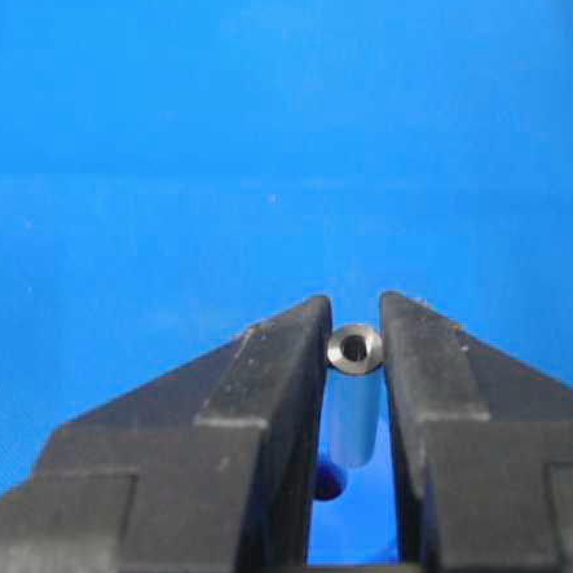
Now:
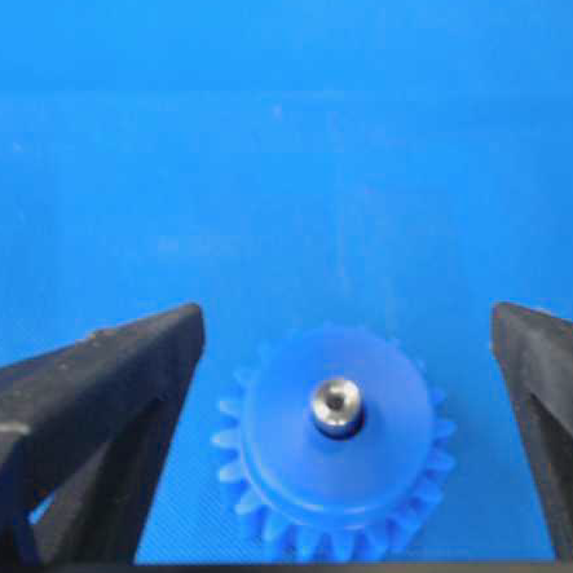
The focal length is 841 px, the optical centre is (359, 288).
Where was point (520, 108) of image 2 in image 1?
[496, 202]
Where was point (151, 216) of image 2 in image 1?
[150, 296]
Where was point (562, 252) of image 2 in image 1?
[533, 338]
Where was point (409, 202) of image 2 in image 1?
[391, 288]
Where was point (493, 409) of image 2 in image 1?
hidden
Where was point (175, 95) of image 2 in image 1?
[175, 183]
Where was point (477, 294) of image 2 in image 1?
hidden
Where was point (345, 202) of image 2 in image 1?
[332, 286]
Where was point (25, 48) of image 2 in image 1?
[37, 137]
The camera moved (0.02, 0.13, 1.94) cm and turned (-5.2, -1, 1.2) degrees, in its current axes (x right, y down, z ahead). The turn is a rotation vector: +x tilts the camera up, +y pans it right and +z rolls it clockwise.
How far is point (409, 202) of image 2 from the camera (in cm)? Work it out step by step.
Match in image 1: (391, 288)
Lens distortion: small
Corrected for the turn = (391, 288) rotated by (5.2, 1, -1.2) degrees = (405, 211)
Disparity in y = 211 - 202 = 9 px, too small to triangulate
Depth by eye ≈ 29.4 cm
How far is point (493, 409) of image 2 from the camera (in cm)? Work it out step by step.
Match in image 1: hidden, so can't triangulate
Depth by eye ≈ 25.6 cm
